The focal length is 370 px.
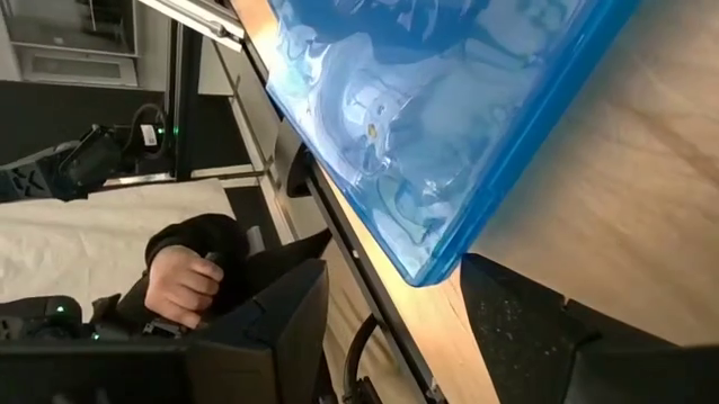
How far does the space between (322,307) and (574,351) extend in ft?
0.188

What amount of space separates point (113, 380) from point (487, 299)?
7.7 cm

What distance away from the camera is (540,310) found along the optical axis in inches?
2.77

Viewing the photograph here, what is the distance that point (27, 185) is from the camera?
0.425 metres

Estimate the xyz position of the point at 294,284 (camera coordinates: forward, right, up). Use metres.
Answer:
(0.085, -0.015, -0.019)

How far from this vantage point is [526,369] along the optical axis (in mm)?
73

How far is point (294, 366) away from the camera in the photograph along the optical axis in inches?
2.78

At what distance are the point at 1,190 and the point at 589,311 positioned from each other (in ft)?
1.847

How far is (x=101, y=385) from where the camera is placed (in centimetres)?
3.7

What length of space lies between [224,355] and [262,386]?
0.015m

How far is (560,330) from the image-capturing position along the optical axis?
6.4 centimetres

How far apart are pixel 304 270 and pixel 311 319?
1.4 cm

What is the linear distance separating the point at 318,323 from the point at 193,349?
0.184 ft

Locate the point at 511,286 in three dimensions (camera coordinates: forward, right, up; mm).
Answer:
(82, 34, -19)

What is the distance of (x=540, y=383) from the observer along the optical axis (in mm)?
69

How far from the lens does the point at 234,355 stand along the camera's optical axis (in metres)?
0.045

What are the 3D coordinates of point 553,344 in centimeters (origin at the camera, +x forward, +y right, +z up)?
(6.5, 3.5, -2.6)

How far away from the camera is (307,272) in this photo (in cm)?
9.2
